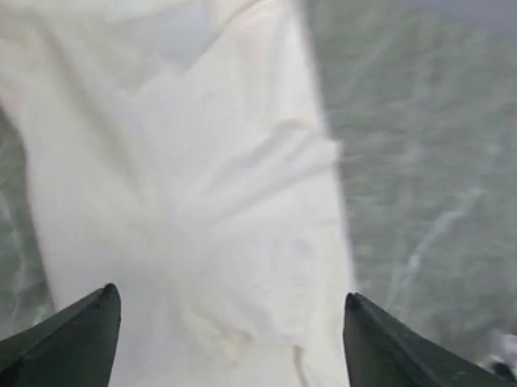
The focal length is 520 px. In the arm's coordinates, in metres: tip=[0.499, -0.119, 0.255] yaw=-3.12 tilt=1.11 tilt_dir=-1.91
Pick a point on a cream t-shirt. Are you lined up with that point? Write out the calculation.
Cream t-shirt: pixel (180, 173)
Where the gripper would land if lowered vertically: (42, 297)
Error right in the picture ≈ 0.093 m
Error up in the picture ≈ 0.094 m
Picture right, in the arm's axes = (cos(yaw), sin(yaw)) = (cos(-3.12), sin(-3.12)) = (-1.000, -0.022)
Picture up, in the arm's axes = (-sin(yaw), cos(yaw)) = (0.022, -1.000)
Move = error right * picture right + error up * picture up = 0.093 * (-1.000, -0.022) + 0.094 * (0.022, -1.000) = (-0.091, -0.096) m
Target = tip + move = (0.499, -0.119) + (-0.091, -0.096) = (0.408, -0.215) m
Length of the move = sqrt((-0.091)^2 + (-0.096)^2) = 0.132 m
Lined up (within 0.02 m)? 0.132 >= 0.02, so no
